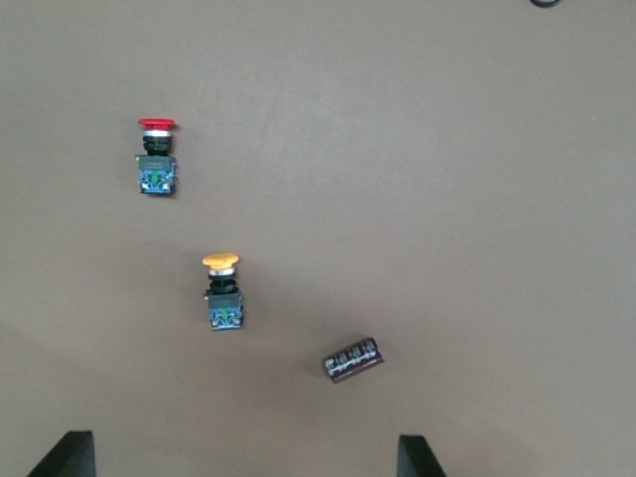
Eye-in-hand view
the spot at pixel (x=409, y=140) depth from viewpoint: 23 in.
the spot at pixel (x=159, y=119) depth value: 21 in.
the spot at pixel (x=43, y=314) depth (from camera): 22 in.
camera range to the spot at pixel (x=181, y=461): 23 in.
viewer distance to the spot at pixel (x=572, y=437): 24 in.
